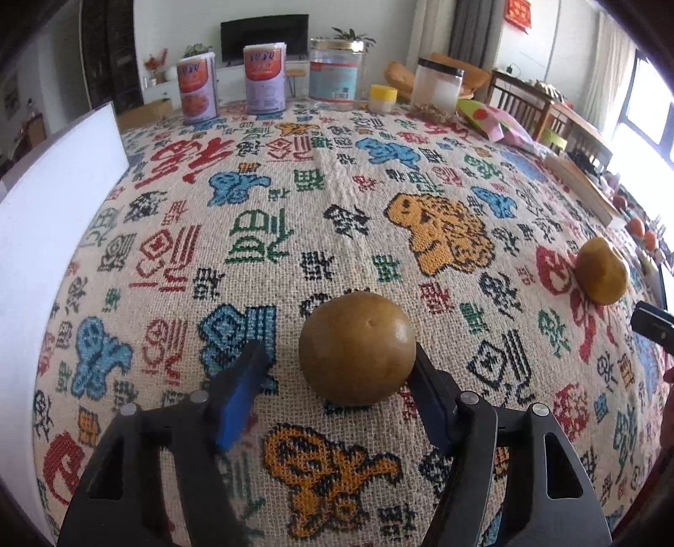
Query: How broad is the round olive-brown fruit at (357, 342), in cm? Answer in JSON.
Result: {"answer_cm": 4.5}
